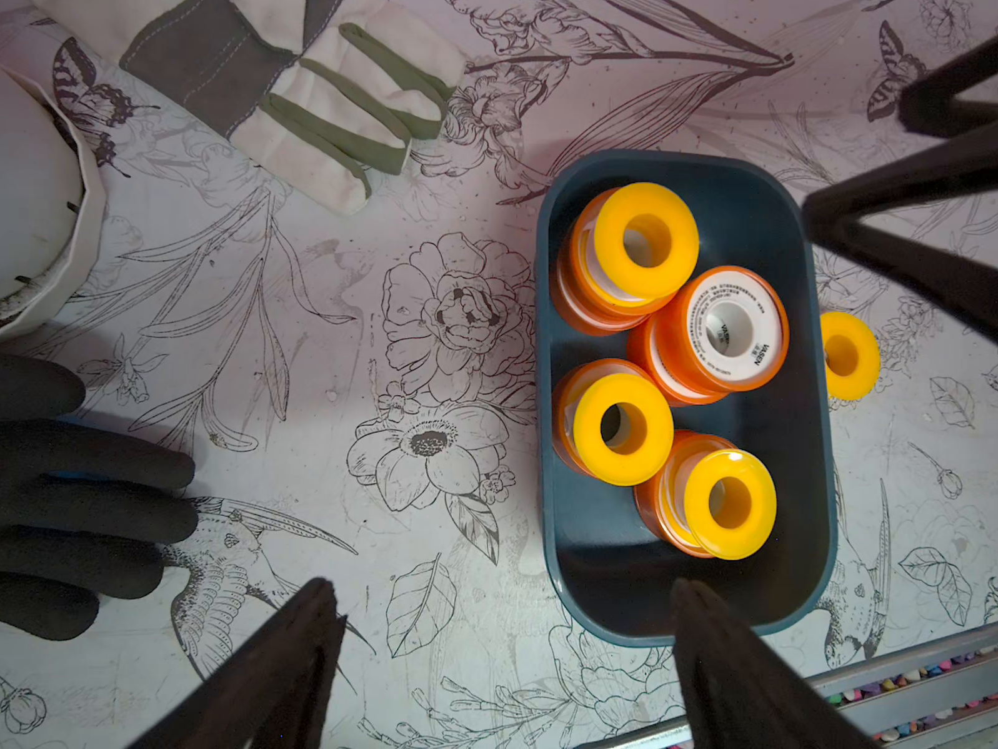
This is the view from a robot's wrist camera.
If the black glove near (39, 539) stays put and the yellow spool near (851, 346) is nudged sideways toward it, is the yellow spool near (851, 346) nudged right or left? left
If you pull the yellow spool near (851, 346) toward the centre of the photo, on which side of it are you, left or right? left
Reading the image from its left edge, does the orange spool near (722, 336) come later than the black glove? yes
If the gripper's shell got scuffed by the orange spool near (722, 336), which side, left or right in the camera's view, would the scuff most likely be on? right
